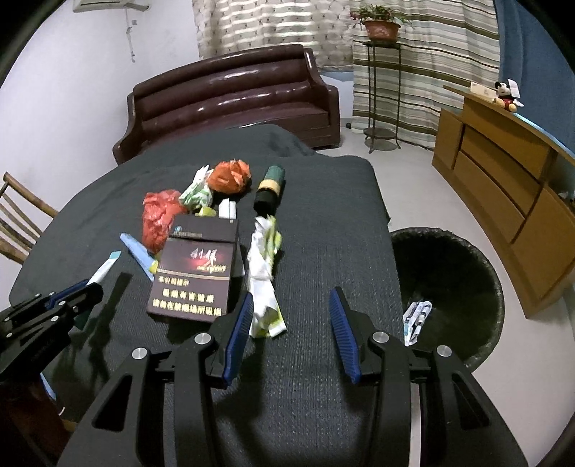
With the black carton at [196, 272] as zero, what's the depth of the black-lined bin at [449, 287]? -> Around 6.9 inches, I think.
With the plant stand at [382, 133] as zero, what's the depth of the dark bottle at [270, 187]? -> Around -53.4 inches, I think.
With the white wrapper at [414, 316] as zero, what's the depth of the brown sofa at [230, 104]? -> Around 51.0 inches, I think.
